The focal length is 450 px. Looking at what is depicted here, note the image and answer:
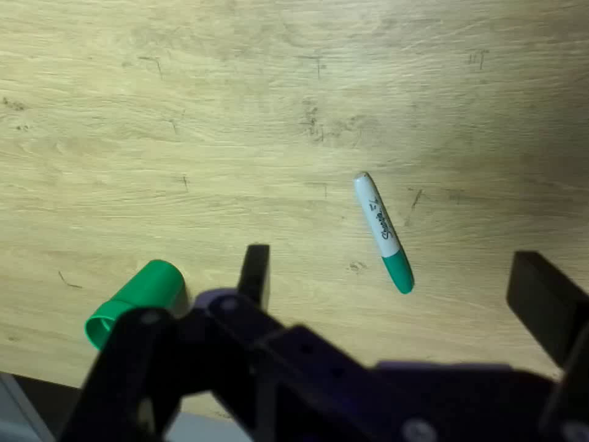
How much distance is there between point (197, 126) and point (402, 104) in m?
0.193

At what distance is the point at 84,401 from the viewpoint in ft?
0.272

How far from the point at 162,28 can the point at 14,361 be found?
0.702 m

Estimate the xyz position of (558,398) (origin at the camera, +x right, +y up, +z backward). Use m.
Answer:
(0.045, -0.030, -0.076)

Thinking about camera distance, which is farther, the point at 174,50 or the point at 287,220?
the point at 287,220

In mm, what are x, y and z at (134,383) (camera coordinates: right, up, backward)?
(-31, -31, -87)

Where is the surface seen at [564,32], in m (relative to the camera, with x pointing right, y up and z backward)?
(0.187, 0.131, -0.312)

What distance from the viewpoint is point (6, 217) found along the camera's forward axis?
1.914 ft

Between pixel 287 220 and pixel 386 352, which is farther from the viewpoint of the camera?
pixel 386 352

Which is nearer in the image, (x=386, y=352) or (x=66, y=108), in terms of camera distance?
(x=66, y=108)

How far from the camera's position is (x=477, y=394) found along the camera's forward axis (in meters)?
0.088

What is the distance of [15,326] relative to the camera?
72.6cm

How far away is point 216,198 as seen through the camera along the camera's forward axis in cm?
47.5

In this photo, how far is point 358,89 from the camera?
1.219 ft

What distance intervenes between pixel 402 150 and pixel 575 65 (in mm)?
137

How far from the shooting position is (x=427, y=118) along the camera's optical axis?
37.0cm

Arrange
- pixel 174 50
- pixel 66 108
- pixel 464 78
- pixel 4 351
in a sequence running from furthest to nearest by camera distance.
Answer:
pixel 4 351
pixel 66 108
pixel 174 50
pixel 464 78

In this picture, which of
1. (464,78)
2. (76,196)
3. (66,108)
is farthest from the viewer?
(76,196)

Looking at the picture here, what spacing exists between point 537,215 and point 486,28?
16.8 cm

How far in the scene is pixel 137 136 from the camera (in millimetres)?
459

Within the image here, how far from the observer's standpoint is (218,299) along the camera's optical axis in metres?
0.116

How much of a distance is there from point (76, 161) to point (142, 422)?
48.3cm

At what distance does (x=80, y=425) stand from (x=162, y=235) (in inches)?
18.34
